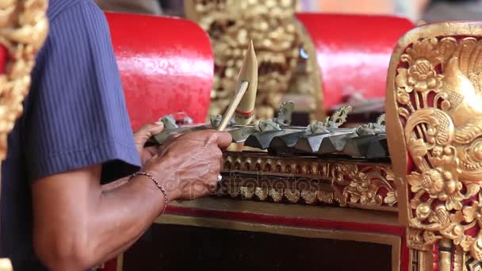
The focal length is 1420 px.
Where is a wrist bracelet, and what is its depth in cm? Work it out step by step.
Location: (156, 184)
Edge pixels: (140, 171), (166, 207)
Apparent size = sqrt((166 - 140)^2 + (207 - 171)^2) = 44 px
True size: about 6.5 cm
Distance from the camera = focal length * true size / apparent size = 1420 * 6.5 / 44 = 209.8 cm
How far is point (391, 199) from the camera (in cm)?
212.2
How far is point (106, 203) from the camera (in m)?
1.938
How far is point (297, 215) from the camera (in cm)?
225.1
